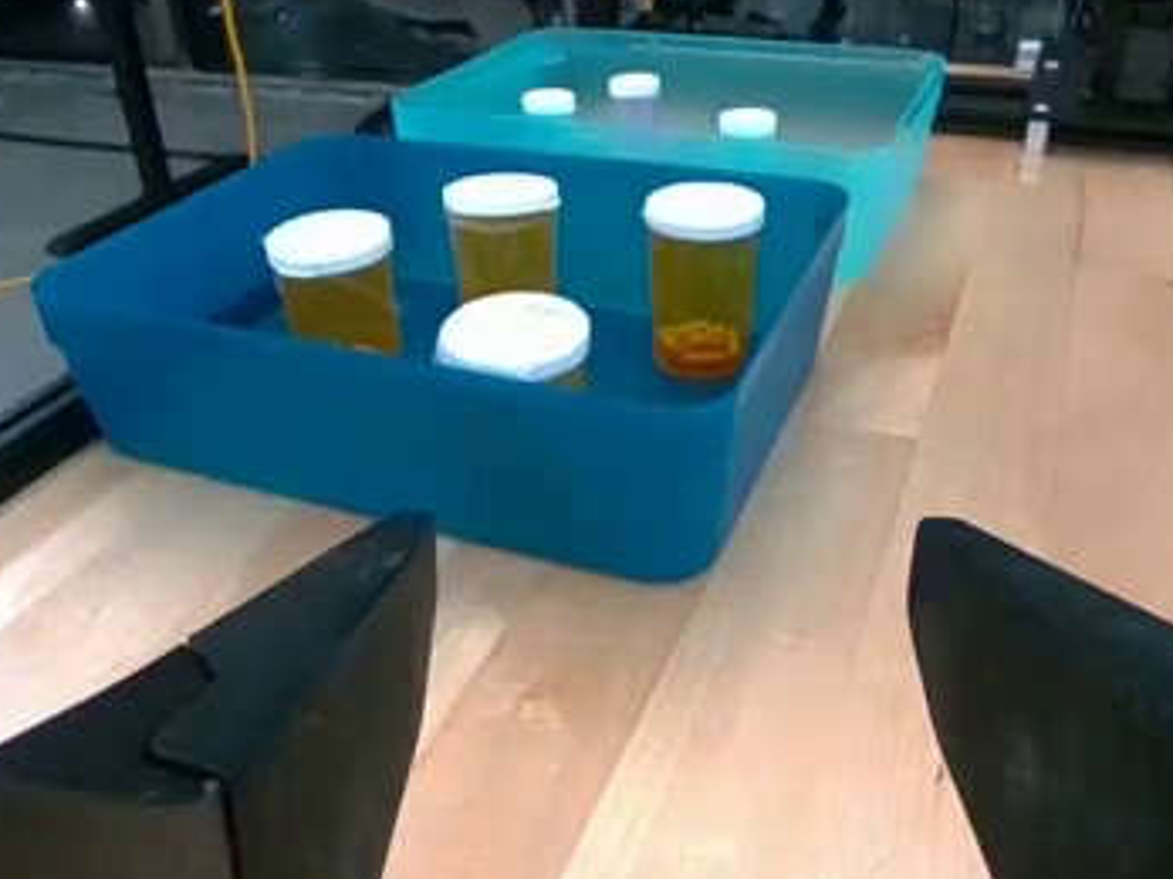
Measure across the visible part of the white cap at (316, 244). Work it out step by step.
True span ~ 4.3 cm
Edge pixels: (269, 250), (389, 235)
Span in pixels = sqrt((389 - 269)**2 + (250 - 235)**2) = 121 px
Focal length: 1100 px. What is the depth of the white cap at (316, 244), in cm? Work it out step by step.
Distance = focal length * true span / span in pixels = 1100 * 4.3 / 121 = 39.1 cm
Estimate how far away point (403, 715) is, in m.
0.094
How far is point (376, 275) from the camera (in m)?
0.397
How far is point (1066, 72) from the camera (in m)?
0.681
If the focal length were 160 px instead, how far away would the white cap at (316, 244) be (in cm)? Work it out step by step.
Distance = focal length * true span / span in pixels = 160 * 4.3 / 121 = 5.7 cm
